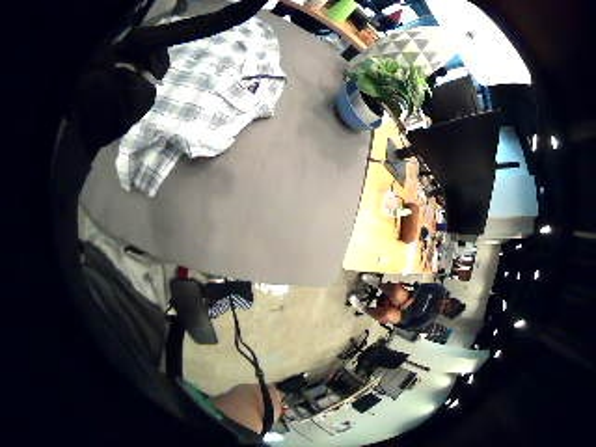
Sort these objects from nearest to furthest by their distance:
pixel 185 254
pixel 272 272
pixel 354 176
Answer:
pixel 185 254, pixel 272 272, pixel 354 176

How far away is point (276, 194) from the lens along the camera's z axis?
280 millimetres

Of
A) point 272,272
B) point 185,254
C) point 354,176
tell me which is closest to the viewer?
point 185,254

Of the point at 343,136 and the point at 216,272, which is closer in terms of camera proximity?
the point at 216,272

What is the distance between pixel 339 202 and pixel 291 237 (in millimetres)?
155

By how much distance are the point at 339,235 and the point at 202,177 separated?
332mm

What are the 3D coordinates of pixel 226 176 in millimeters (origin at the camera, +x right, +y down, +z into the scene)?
(-132, -49, 234)

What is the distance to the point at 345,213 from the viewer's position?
369 millimetres

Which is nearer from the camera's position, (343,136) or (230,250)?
(230,250)

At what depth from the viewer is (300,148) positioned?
12.12 inches

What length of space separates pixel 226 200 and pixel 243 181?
45mm

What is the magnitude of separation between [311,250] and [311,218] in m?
0.073

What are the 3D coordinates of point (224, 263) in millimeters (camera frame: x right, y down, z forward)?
(-138, 109, 229)

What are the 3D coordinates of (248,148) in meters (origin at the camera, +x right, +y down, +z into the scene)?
(-0.099, -0.106, 0.254)

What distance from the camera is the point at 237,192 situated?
0.800 feet

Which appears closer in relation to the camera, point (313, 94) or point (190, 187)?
point (190, 187)

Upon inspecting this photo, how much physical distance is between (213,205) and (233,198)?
0.125 ft

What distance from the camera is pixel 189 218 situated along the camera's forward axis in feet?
0.666

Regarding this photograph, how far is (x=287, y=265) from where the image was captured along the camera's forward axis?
289mm

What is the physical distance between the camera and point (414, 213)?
604 mm

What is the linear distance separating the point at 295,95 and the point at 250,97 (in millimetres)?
132

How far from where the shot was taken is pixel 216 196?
0.743 ft

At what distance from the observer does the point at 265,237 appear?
0.268m
